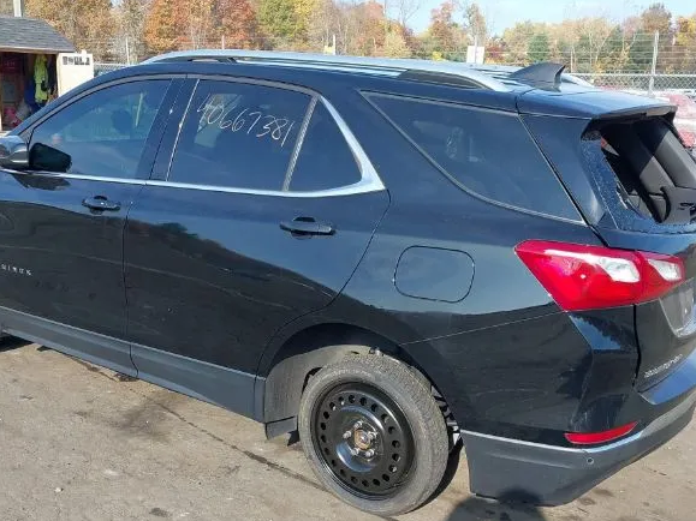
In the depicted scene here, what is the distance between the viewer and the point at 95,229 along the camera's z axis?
13.6ft

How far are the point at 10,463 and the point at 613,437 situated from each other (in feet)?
8.84

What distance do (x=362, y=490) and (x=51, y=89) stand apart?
21.2 meters

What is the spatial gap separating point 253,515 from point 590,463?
4.64 feet

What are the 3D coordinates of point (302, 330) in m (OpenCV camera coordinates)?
(-0.19, 0.30, 3.56)

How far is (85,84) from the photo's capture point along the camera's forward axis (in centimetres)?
448

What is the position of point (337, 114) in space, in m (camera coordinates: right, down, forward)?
(-0.05, -0.61, 3.57)

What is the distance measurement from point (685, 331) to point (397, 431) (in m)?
1.21

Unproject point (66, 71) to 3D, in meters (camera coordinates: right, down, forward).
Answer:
(-7.29, -4.90, 22.01)

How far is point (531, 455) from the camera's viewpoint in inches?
124

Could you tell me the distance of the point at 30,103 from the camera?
2201 centimetres

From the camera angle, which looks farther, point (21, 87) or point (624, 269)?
point (21, 87)

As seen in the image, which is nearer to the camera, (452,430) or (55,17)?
(452,430)

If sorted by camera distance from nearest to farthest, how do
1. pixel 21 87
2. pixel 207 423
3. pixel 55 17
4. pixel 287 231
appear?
pixel 287 231 → pixel 207 423 → pixel 21 87 → pixel 55 17

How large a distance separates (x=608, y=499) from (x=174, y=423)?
2193 millimetres

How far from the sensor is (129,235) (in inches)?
157

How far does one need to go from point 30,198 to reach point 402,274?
228cm

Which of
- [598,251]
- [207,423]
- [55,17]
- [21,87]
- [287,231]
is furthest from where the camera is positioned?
[55,17]

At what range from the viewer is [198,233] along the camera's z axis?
376cm

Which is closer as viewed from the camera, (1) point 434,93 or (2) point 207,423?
(1) point 434,93

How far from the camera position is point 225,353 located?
12.5ft

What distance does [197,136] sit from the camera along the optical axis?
3.96 m

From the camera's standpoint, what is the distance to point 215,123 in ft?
12.9
